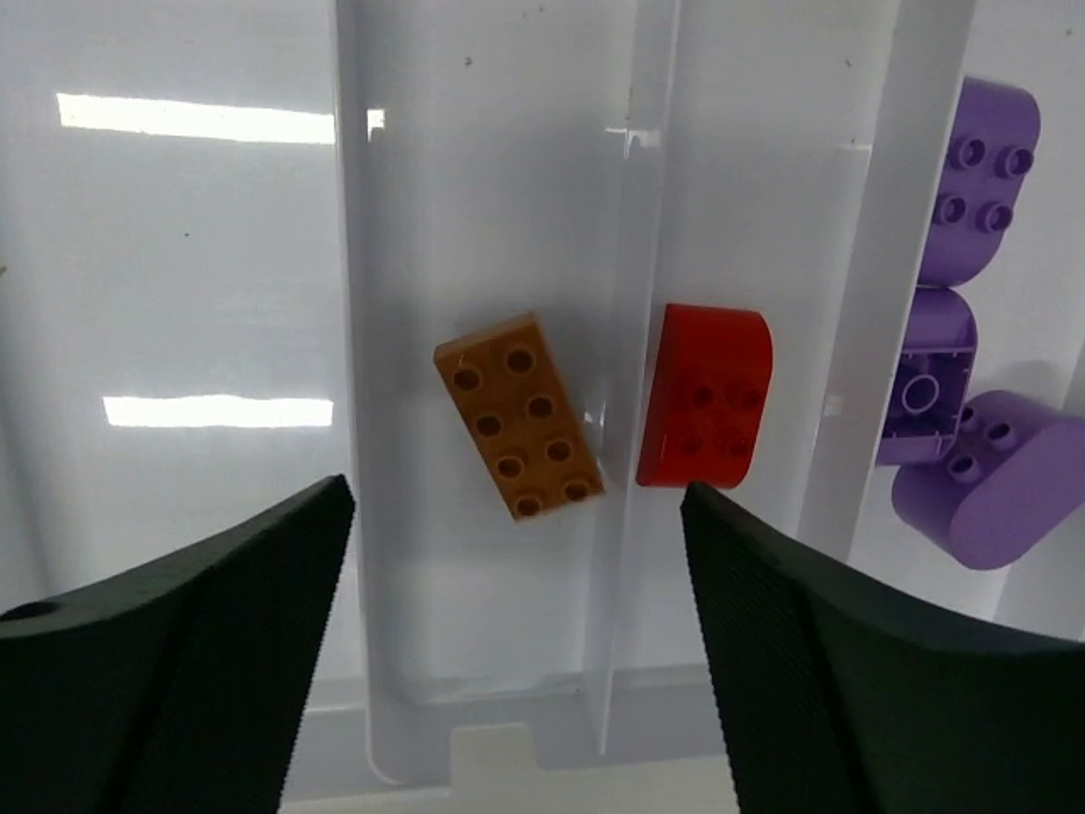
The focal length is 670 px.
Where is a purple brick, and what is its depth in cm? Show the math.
Pixel: (1007, 482)
Endpoints: (935, 542), (1065, 415)
Span in the image = √((1065 − 935)² + (542 − 415)²) = 182 px
True span ≈ 5.7 cm
Depth = focal length × true span ÷ span in the image = 670 × 5.7 ÷ 182 = 21.0 cm
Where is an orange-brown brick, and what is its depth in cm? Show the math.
Pixel: (499, 372)
Endpoints: (481, 332), (554, 507)
Span in the image = √((554 − 481)² + (507 − 332)²) = 190 px
True span ≈ 5.8 cm
Depth = focal length × true span ÷ span in the image = 670 × 5.8 ÷ 190 = 20.5 cm
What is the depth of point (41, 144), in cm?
17.3
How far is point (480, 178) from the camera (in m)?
0.191
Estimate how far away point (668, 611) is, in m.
0.255
